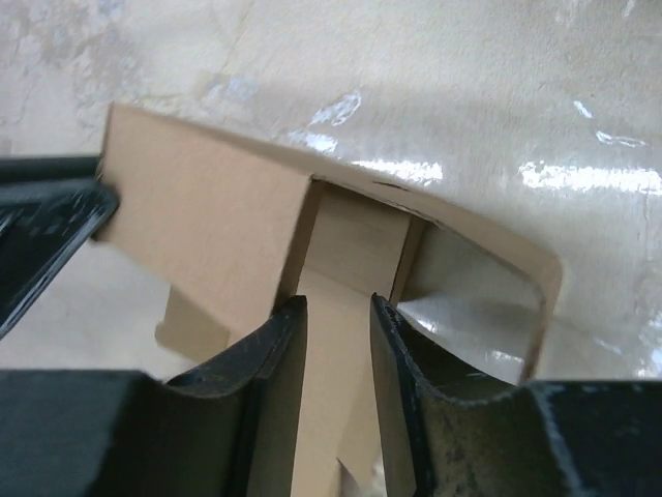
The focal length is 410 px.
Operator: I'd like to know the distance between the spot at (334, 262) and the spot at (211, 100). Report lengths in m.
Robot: 0.141 m
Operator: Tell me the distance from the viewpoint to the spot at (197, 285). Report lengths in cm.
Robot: 14.2 cm
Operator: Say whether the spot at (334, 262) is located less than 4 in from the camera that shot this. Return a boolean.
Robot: false
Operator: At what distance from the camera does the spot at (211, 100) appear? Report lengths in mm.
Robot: 268 mm
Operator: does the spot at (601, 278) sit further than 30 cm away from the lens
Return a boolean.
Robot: false
